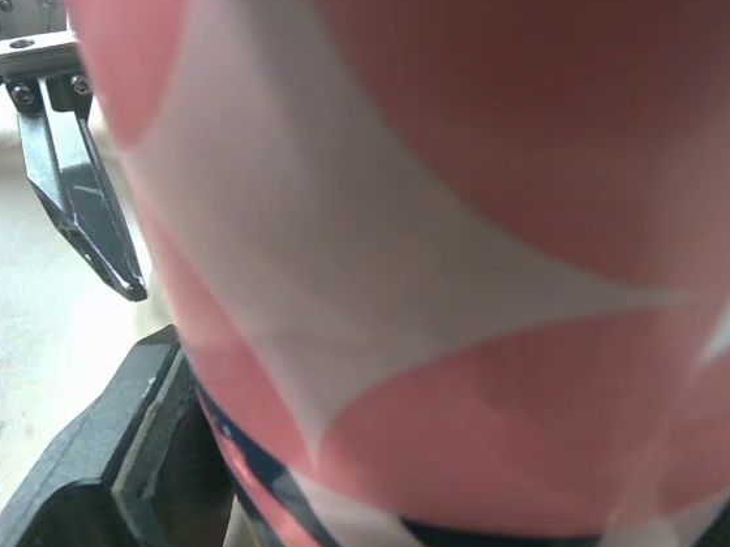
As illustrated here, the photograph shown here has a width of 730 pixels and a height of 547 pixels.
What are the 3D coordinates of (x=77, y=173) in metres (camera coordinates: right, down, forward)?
(-0.073, -0.025, 0.131)

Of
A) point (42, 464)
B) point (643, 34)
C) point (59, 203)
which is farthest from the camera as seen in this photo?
point (59, 203)

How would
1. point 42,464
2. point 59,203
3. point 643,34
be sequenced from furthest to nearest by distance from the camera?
point 59,203
point 42,464
point 643,34

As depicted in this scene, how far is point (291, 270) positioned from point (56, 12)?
20.5 centimetres

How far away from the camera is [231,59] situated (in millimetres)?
40

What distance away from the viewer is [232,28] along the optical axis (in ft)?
0.129

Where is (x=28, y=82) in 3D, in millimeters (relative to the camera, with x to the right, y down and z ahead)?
(-85, -48, 131)

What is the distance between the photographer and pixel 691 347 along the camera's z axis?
0.045 metres

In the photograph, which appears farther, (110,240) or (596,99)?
(110,240)

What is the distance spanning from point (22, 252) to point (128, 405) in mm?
129

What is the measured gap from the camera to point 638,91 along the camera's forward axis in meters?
0.035

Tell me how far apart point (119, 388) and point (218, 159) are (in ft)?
0.126

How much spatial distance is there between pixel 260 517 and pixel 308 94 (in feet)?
0.169

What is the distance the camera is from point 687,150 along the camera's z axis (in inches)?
1.46

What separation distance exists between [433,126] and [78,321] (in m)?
0.132

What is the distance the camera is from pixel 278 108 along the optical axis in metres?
0.039

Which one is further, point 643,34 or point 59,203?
point 59,203

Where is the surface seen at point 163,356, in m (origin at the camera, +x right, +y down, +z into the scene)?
(-0.028, 0.011, 0.071)

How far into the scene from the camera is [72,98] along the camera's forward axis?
13.6cm

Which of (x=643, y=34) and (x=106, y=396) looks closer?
(x=643, y=34)

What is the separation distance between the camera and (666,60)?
0.114 feet

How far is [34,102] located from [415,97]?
134 mm

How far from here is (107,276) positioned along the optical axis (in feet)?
0.432
